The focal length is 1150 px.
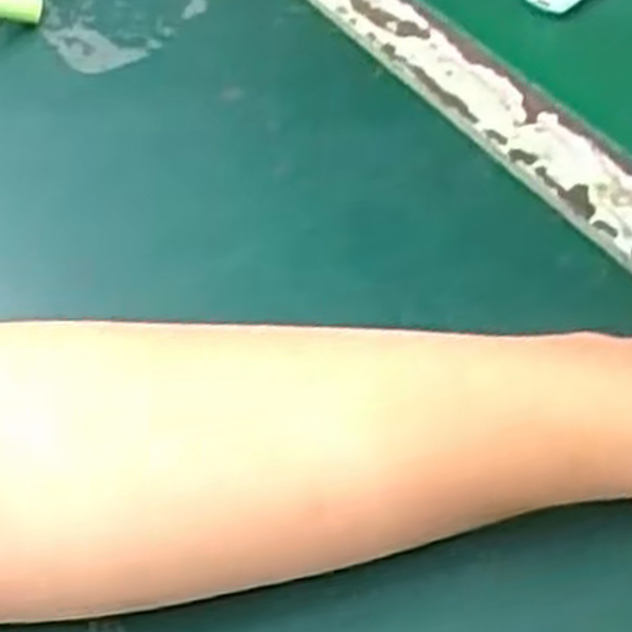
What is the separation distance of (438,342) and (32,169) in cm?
23.0

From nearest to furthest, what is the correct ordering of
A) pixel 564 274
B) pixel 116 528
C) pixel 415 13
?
pixel 116 528
pixel 564 274
pixel 415 13

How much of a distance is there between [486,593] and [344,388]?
0.237 ft

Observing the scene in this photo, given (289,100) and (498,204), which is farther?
(289,100)

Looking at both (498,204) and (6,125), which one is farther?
(6,125)

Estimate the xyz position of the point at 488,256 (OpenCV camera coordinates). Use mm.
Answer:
(66, -23, 449)

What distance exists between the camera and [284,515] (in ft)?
1.098

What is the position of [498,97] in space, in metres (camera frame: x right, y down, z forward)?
(0.083, -0.100, 0.528)

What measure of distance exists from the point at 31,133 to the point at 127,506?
9.84 inches

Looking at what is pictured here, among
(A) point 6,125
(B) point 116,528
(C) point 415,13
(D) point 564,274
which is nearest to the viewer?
(B) point 116,528

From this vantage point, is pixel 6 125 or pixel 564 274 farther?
pixel 6 125

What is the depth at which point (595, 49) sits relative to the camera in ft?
2.043

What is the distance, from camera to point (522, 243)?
0.453 metres

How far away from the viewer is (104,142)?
1.674ft

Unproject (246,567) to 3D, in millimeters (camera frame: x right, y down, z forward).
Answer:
(-20, 72, 338)

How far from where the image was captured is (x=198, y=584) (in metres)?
0.336

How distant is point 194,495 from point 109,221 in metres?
0.187

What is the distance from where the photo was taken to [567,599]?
342 mm

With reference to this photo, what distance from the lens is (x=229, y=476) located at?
328mm

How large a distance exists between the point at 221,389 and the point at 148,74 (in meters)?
0.252

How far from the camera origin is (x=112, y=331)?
34.3 cm

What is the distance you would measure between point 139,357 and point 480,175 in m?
0.199

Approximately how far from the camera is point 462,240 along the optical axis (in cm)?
45.2
